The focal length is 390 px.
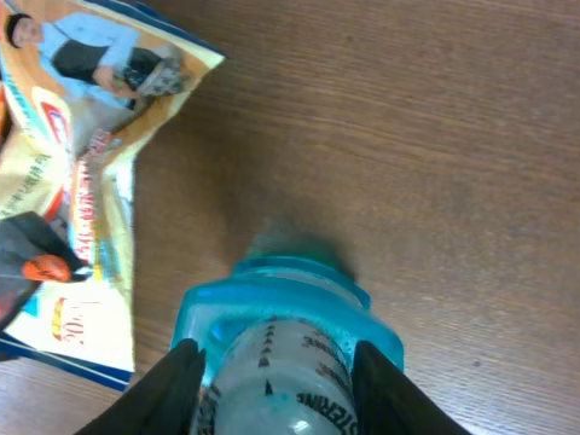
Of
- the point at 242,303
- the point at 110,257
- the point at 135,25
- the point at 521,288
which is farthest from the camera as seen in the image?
the point at 521,288

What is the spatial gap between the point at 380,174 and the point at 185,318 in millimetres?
163

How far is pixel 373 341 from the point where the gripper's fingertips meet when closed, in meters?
0.041

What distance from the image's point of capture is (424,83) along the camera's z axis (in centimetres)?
24.2

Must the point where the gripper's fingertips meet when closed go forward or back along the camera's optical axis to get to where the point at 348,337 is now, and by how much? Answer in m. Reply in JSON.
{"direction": "forward", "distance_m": 0.023}

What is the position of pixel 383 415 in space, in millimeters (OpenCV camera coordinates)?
(16, 34, 69)

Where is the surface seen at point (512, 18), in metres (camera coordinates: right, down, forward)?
(0.134, -0.120, 0.240)

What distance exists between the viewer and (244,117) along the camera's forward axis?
0.246 metres

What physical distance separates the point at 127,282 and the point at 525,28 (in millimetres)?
282

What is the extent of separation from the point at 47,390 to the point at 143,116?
0.646 feet

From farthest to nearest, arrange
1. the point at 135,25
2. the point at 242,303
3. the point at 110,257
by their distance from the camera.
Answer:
1. the point at 110,257
2. the point at 135,25
3. the point at 242,303

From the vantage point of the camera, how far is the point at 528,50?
24.0cm

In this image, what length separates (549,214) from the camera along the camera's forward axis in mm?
238

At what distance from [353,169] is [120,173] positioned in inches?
5.46

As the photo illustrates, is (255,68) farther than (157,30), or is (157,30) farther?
(255,68)

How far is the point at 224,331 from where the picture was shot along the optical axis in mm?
111

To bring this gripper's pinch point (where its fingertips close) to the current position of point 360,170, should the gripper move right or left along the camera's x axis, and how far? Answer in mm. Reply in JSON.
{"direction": "right", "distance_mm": 47}

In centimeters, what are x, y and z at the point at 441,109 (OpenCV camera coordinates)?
(9.2, -6.6, 24.1)

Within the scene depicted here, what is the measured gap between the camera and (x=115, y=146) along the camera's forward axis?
18.1 cm

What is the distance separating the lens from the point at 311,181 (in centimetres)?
24.4

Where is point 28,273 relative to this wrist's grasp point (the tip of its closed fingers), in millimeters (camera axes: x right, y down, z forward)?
(-122, -8, 87)

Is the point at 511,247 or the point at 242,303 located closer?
the point at 242,303

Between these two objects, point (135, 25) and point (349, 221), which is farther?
point (349, 221)

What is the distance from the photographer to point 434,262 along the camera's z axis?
24.0cm

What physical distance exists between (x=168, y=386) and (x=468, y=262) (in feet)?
0.699

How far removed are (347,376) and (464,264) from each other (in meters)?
0.180

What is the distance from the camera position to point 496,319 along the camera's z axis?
23.9 cm
